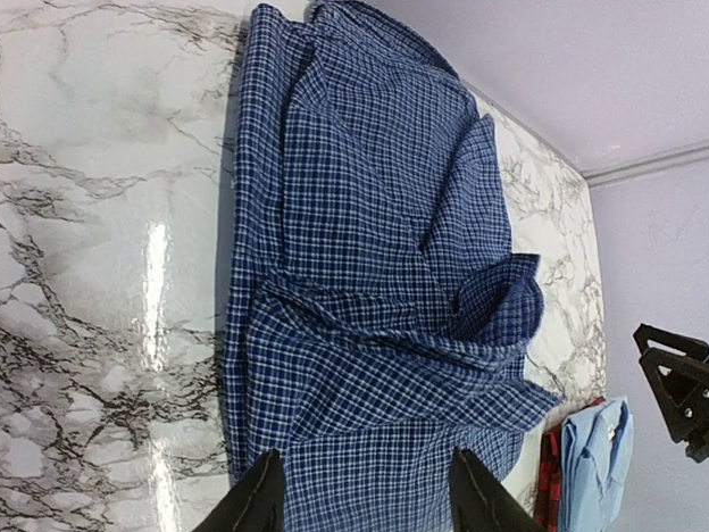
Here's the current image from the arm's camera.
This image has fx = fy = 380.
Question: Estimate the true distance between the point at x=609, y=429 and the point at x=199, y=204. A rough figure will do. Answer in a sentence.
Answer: The real-world distance between the point at x=609, y=429 and the point at x=199, y=204 is approximately 58 centimetres.

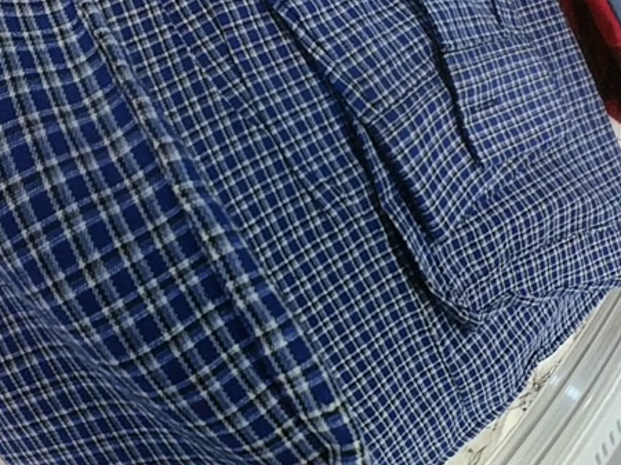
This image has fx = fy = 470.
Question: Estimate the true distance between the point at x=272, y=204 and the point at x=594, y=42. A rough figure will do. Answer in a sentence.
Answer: The real-world distance between the point at x=272, y=204 and the point at x=594, y=42 is approximately 20 centimetres.

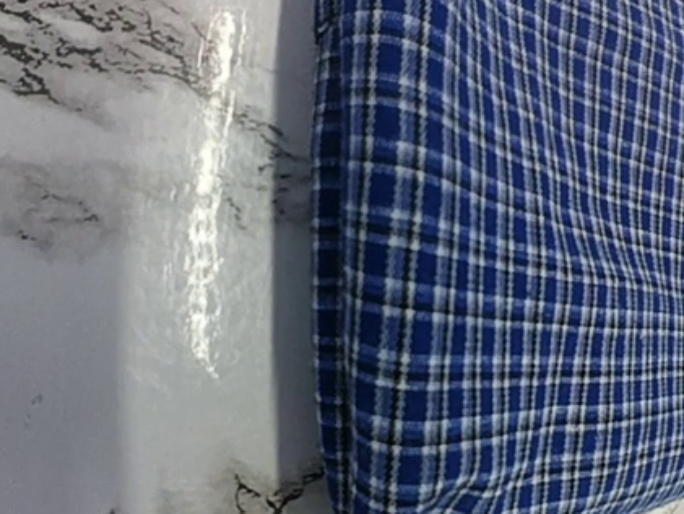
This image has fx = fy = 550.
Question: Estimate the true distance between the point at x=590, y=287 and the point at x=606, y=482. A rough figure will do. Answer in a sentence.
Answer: The real-world distance between the point at x=590, y=287 and the point at x=606, y=482 is approximately 4 centimetres.

